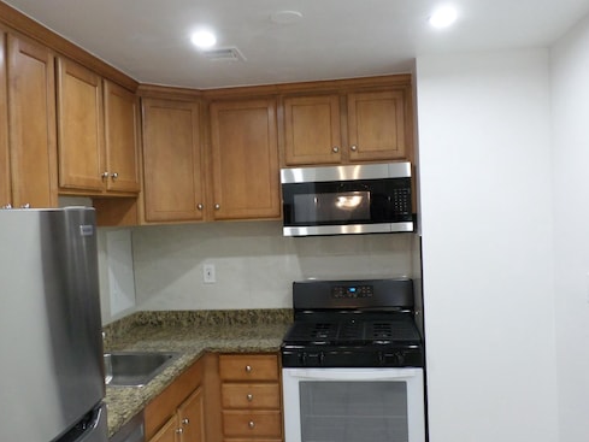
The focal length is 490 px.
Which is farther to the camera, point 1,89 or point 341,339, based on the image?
point 341,339

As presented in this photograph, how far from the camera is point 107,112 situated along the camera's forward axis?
241 cm

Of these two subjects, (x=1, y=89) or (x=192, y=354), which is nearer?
(x=1, y=89)

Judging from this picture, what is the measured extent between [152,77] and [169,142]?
0.37m

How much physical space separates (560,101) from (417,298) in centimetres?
134

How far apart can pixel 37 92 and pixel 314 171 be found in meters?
1.45

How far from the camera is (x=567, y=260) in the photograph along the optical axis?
89.1 inches

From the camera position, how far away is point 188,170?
2904 millimetres

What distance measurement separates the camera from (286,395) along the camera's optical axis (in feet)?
8.54

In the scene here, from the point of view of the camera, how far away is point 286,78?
9.18 feet

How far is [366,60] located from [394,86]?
0.35 metres

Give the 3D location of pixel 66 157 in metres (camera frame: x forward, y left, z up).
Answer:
(2.01, 0.93, 0.26)

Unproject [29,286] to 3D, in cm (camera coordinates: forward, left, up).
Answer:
(124, 67, -16)

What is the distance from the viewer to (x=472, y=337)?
2.49 m

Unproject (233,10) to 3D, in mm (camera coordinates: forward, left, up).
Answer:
(1835, 226, 778)

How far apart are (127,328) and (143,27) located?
190 cm

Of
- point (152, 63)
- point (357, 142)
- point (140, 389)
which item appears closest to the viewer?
point (140, 389)

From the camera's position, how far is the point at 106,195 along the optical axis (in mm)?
2407

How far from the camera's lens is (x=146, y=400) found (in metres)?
1.90

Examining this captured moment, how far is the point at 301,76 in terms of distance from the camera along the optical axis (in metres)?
2.76

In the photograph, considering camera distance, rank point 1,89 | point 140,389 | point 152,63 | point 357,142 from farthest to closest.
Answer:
1. point 357,142
2. point 152,63
3. point 140,389
4. point 1,89

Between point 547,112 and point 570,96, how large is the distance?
0.25 metres

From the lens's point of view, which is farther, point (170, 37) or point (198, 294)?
point (198, 294)
